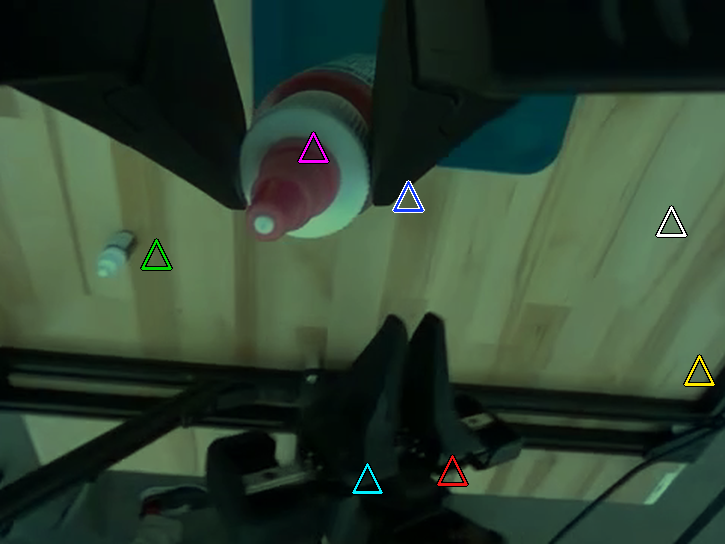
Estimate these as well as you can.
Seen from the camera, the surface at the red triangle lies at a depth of 282mm.
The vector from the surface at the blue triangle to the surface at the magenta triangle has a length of 307mm.
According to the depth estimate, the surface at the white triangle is 411mm from the camera.
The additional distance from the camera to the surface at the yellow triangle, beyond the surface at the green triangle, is 103mm.
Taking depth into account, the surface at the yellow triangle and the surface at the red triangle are 380mm apart.
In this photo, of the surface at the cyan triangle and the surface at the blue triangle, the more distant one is the surface at the blue triangle.
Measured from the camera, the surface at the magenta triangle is 89mm away.
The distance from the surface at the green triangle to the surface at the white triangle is 434mm.
